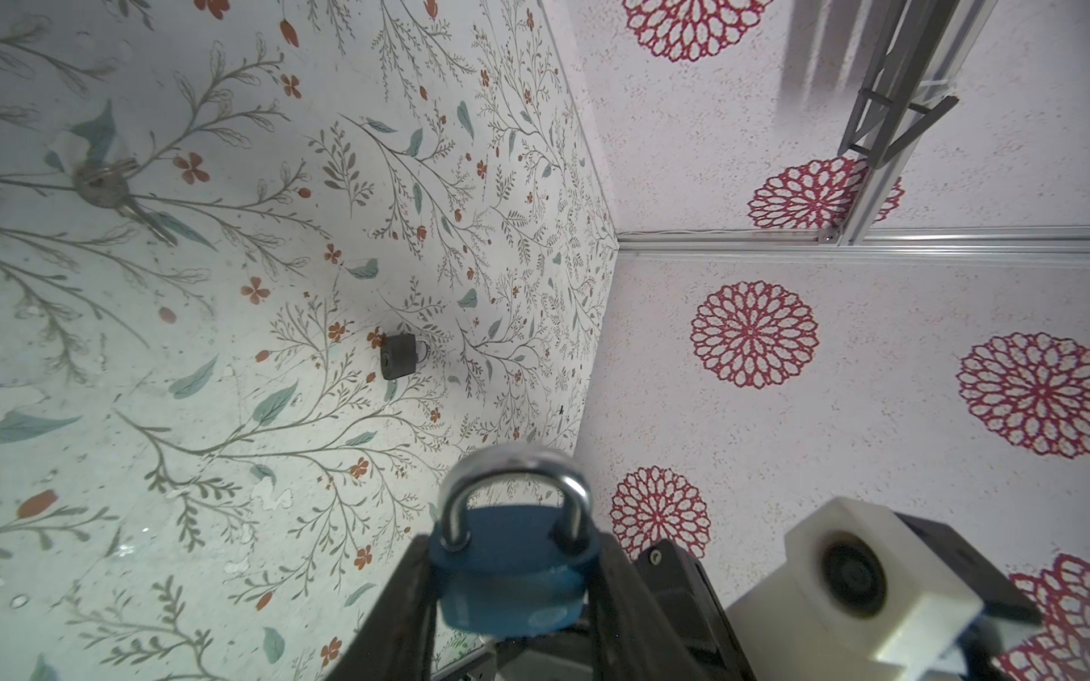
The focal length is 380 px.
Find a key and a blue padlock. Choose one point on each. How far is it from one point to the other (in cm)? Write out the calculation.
Key: at (100, 183), depth ≈ 16.3 cm
Blue padlock: at (512, 557), depth ≈ 8.0 cm
Offset in the image plane ≈ 20.6 cm
Depth offset = 16.3 - 8.0 = 8.3 cm
Straight-line distance = √(offset in the image plane² + depth offset²) = √(20.6² + 8.3²) = 22.2 cm
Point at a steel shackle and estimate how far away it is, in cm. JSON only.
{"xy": [494, 459], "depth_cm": 7.3}
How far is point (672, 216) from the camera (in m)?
0.800
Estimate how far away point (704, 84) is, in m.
0.542
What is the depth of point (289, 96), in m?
0.226
